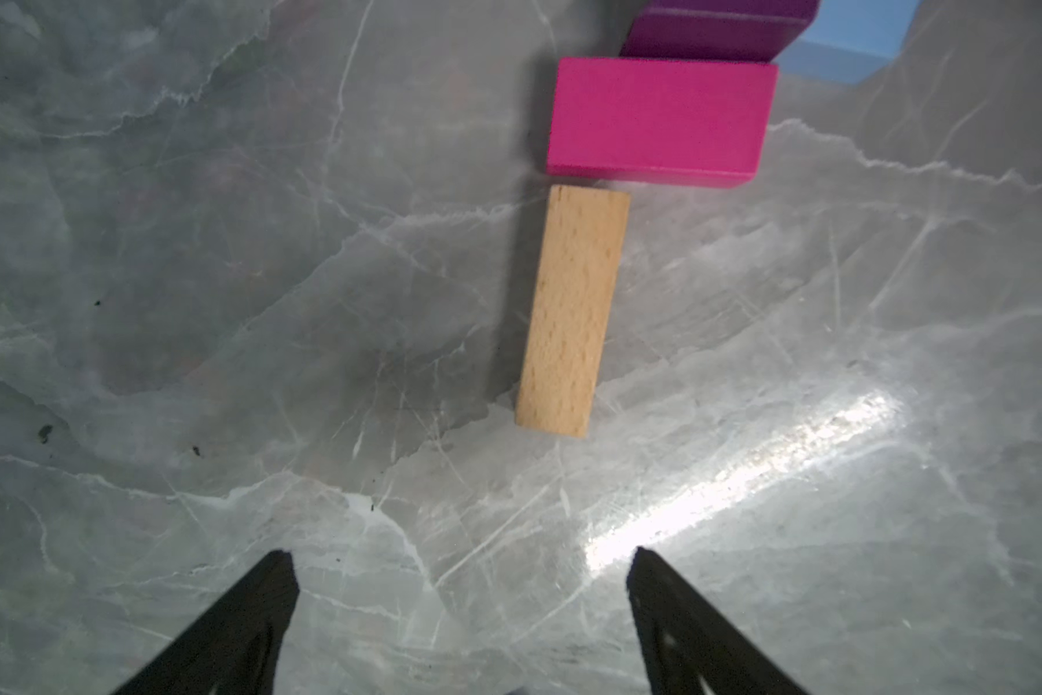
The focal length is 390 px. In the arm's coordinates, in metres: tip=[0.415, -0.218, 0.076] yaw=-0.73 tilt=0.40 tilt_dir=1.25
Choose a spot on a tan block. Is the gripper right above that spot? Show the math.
Tan block: at (571, 310)
Spot straight below the gripper: (498, 469)
Error right in the image: about 0.025 m
Error up in the image: about 0.059 m
Image right, in the arm's axes = (cos(yaw), sin(yaw)) = (cos(-0.73), sin(-0.73)) = (0.745, -0.667)
Image up, in the arm's axes = (-sin(yaw), cos(yaw)) = (0.667, 0.745)
Move = error right * image right + error up * image up = 0.025 * (0.745, -0.667) + 0.059 * (0.667, 0.745) = (0.058, 0.027) m
New position = tip + move = (0.415, -0.218) + (0.058, 0.027) = (0.473, -0.191) m
Distance to move = sqrt(0.058^2 + 0.027^2) = 0.064 m
Lined up (within 0.02 m)? 0.064 >= 0.02, so no
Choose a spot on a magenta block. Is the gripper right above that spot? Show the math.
Magenta block: at (657, 117)
Spot straight below the gripper: (498, 469)
Error right in the image: about 0.049 m
Error up in the image: about 0.112 m
Image right, in the arm's axes = (cos(yaw), sin(yaw)) = (cos(-0.73), sin(-0.73)) = (0.745, -0.667)
Image up, in the arm's axes = (-sin(yaw), cos(yaw)) = (0.667, 0.745)
Move = error right * image right + error up * image up = 0.049 * (0.745, -0.667) + 0.112 * (0.667, 0.745) = (0.111, 0.051) m
New position = tip + move = (0.415, -0.218) + (0.111, 0.051) = (0.526, -0.167) m
Distance to move = sqrt(0.111^2 + 0.051^2) = 0.122 m
Lined up (within 0.02 m)? 0.122 >= 0.02, so no
